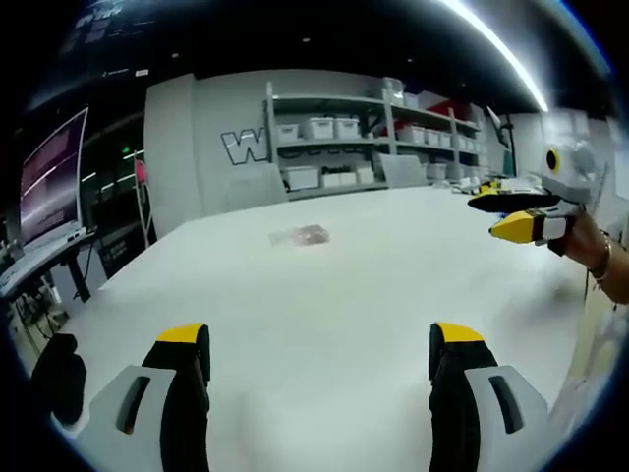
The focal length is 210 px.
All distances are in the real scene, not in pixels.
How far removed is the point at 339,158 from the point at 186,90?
7.807 feet

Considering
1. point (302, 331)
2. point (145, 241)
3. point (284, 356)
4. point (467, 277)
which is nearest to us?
point (284, 356)

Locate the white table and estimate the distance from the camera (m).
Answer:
(373, 295), 0.247 m

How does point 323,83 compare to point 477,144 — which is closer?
point 323,83

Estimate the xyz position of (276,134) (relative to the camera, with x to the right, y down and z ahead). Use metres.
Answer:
(-0.475, -1.136, 2.057)

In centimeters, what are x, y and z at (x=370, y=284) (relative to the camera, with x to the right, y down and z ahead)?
(6.8, 6.4, 27.3)

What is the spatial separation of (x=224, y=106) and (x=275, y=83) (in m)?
0.77

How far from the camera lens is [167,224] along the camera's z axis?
2.11m

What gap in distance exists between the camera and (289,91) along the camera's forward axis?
7.627 feet

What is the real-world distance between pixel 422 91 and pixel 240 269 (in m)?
4.40

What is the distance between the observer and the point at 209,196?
2.28 m

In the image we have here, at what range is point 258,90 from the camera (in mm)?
2191

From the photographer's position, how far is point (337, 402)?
0.11m

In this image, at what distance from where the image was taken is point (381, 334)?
17.9 cm

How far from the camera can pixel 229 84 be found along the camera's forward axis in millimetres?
2024

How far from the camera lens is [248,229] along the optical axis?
2.271 feet

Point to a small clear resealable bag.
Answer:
[300, 236]

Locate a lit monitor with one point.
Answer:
(50,182)

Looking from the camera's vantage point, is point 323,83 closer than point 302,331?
No

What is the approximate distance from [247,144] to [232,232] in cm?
211.1
